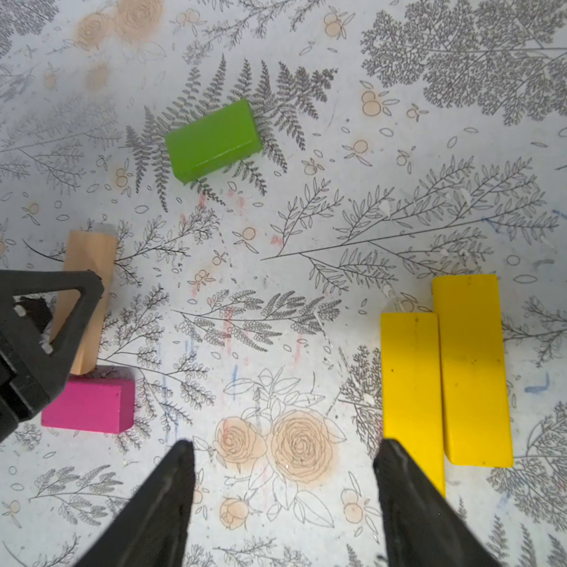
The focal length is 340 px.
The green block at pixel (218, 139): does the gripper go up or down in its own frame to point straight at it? up
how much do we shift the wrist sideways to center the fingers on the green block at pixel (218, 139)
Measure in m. left: 0.046 m
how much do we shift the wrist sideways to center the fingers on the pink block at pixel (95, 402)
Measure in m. left: 0.124 m
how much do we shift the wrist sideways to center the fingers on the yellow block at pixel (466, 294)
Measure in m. right: 0.094 m
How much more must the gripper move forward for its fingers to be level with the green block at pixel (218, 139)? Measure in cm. 16.8 cm
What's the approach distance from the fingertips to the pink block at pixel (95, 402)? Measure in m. 0.094 m
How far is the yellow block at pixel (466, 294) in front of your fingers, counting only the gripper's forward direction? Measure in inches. 3.6 in
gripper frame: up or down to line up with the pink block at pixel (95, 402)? down
